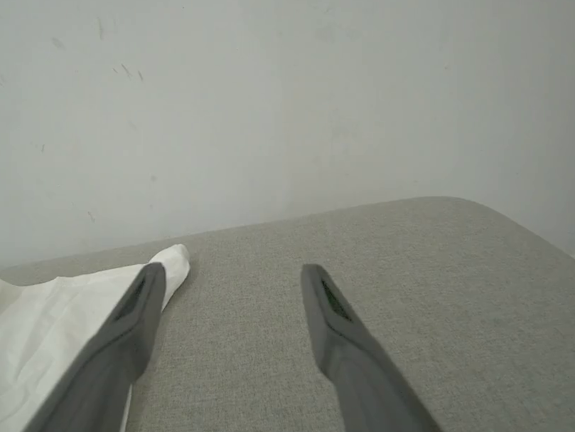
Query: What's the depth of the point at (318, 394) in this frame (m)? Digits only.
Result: 0.223
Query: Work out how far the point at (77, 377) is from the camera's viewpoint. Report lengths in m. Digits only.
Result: 0.064
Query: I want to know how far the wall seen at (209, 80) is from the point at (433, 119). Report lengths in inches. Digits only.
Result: 13.3
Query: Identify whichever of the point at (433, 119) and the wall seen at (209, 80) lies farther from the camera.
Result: point at (433, 119)
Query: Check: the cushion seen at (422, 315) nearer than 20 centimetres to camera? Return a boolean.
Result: false
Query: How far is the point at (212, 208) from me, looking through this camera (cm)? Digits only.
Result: 57.9
